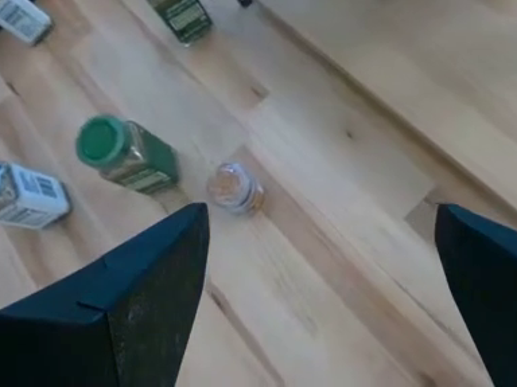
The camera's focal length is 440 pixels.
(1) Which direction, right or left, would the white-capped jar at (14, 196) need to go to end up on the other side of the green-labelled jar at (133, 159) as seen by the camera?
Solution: right
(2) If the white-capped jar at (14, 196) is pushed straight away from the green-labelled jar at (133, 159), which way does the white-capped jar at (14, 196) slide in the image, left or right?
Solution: left
